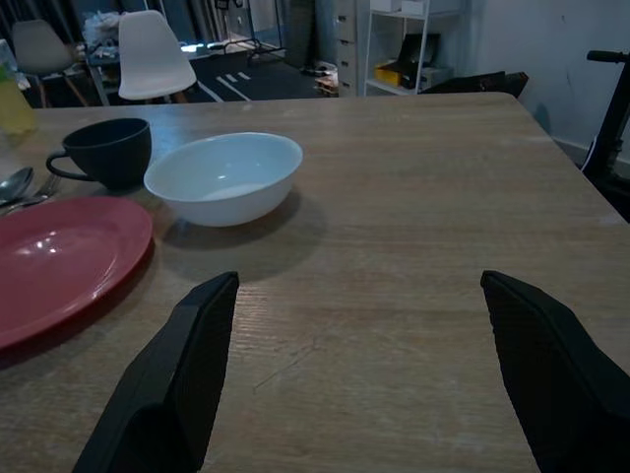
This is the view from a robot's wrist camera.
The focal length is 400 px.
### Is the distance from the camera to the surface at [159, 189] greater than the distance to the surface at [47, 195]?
No

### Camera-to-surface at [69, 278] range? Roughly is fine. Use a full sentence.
From the lens, the surface at [69, 278] is about 309 mm away.

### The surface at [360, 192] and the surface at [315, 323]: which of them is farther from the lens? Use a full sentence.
Between the surface at [360, 192] and the surface at [315, 323], the object deeper in the scene is the surface at [360, 192].

